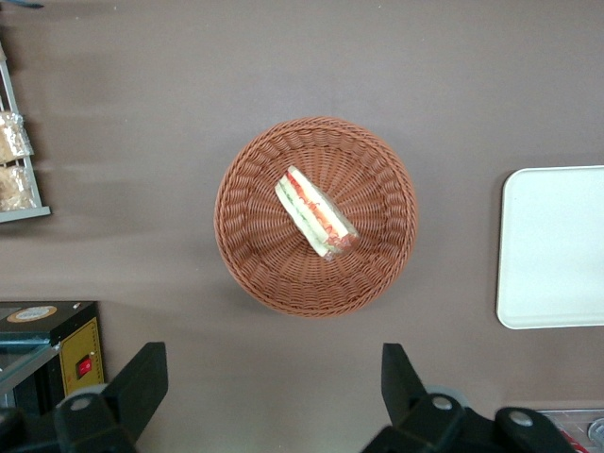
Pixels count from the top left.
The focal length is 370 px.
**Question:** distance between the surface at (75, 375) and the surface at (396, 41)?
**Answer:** 68.2 cm

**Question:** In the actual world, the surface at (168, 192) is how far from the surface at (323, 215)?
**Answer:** 26.3 cm

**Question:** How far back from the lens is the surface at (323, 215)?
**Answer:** 47.0 cm

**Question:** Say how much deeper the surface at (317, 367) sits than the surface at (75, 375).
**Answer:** 9.1 cm

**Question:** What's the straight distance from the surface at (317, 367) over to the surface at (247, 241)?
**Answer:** 25.1 cm

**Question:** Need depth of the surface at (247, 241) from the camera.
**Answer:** 57.5 cm

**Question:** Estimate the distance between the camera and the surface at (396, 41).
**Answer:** 53.6 cm

